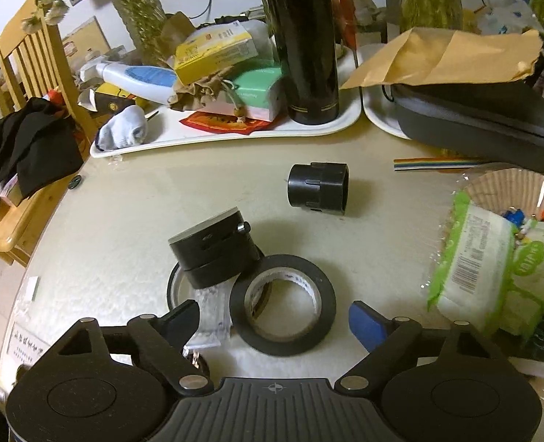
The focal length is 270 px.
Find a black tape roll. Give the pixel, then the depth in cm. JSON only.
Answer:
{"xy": [314, 277], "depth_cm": 18.6}

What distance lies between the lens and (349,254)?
215 mm

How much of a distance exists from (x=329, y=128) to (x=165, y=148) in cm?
22.0

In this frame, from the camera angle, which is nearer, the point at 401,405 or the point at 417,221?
the point at 401,405

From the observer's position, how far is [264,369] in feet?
0.58

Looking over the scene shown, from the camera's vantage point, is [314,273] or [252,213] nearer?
[314,273]

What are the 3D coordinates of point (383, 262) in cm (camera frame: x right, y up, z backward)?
(8.9, -3.2, -20.5)

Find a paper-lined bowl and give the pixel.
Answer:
(508, 181)

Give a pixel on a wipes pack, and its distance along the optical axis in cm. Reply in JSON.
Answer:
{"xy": [475, 262], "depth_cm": 14.7}

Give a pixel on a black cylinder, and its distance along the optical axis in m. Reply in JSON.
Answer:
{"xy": [213, 251], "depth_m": 0.184}

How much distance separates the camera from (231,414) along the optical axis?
43mm

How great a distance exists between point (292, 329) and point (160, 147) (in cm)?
30.3

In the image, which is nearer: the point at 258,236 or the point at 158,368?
the point at 158,368

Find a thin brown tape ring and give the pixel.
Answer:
(172, 284)

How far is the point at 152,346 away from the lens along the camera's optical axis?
0.220 ft

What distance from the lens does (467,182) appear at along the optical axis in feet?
0.65

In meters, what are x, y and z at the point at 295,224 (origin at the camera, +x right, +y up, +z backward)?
(0.021, -0.003, -0.241)

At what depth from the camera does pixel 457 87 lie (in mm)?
188

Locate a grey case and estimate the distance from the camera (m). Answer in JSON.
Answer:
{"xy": [479, 120], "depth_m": 0.179}

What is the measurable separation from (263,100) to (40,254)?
384 mm

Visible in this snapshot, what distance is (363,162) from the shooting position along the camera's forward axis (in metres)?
0.27

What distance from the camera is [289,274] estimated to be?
7.56 inches

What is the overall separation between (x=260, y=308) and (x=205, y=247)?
6.2 cm
